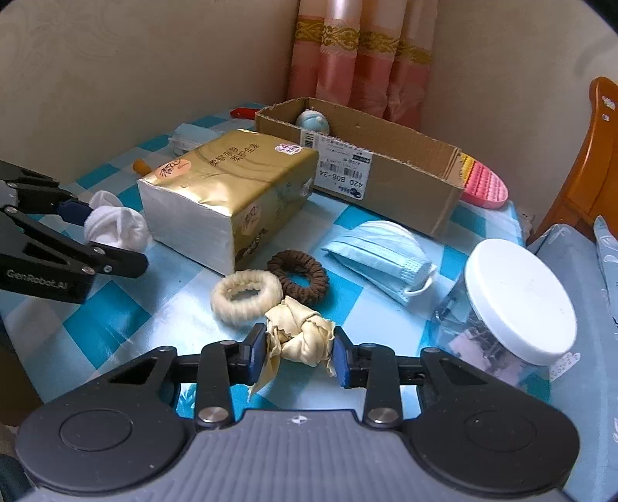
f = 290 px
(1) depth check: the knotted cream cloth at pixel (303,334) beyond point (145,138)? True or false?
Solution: false
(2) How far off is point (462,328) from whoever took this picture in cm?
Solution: 17.5
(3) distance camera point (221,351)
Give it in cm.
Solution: 9.0
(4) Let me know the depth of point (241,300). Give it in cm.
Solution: 19.8
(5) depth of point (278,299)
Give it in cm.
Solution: 18.1
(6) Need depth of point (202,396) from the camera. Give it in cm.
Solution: 6.4
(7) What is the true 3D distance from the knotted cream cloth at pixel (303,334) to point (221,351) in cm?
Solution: 5.3
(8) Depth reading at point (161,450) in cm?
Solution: 4.2
